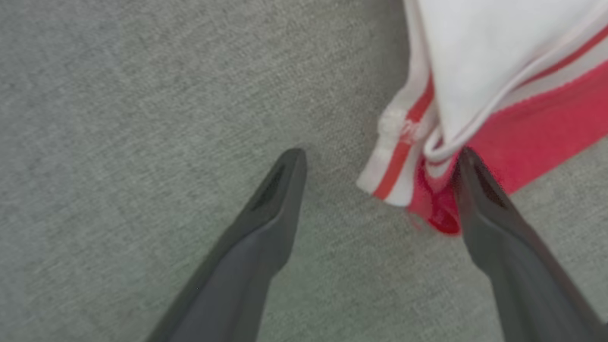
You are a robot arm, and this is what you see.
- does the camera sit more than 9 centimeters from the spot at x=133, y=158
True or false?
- true
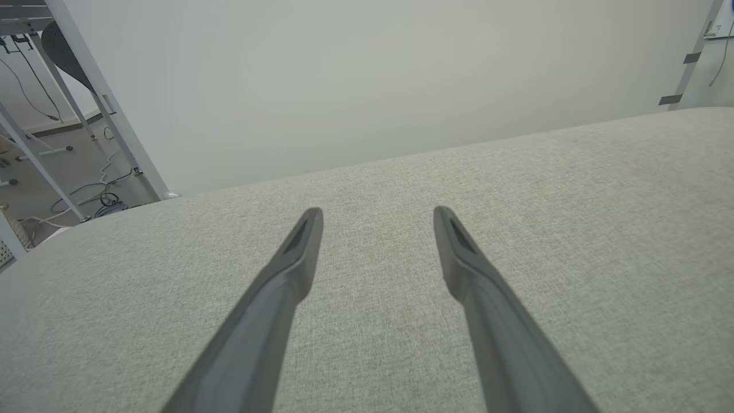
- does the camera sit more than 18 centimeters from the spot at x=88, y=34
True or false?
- true
